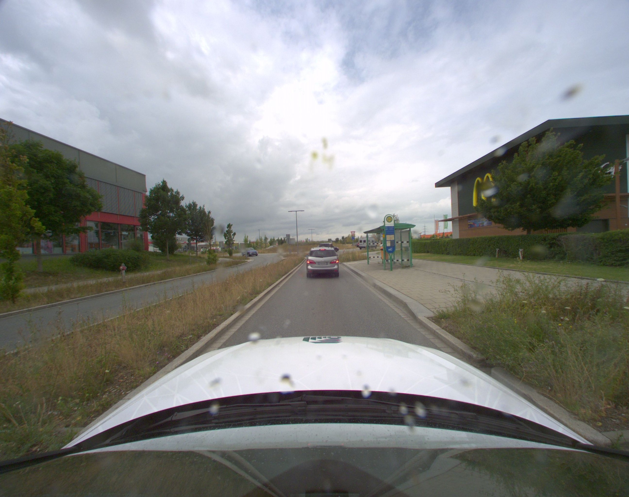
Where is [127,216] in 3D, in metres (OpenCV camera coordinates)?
(-24.31, -3.83, 29.90)

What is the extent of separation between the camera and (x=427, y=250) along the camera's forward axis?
2555cm

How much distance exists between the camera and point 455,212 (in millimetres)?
30607

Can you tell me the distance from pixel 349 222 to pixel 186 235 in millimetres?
24124

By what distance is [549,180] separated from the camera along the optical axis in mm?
11645

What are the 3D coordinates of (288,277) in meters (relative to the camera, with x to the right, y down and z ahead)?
(-1.63, 1.62, 12.76)

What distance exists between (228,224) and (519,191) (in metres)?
39.5

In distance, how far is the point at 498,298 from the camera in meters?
4.54

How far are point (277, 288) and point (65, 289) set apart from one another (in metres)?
8.15

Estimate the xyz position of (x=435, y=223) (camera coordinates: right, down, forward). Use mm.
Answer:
(37189, -7258, 74768)

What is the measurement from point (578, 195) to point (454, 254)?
9.08 m

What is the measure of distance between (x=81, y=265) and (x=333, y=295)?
21.1 metres

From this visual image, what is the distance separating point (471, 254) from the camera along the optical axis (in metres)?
17.8

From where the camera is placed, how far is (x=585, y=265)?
920 centimetres

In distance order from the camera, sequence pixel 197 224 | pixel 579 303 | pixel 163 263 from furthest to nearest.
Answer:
pixel 197 224 > pixel 163 263 > pixel 579 303

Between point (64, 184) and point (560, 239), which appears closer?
point (560, 239)

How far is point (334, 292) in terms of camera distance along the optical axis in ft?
26.6

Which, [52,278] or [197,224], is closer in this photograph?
[52,278]

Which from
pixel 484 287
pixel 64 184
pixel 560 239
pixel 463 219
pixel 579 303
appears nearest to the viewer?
pixel 579 303

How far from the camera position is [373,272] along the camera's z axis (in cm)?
1197

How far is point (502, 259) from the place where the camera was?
13.4 m

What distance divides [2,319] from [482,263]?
1780 centimetres

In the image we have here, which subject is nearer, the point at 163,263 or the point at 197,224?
the point at 163,263
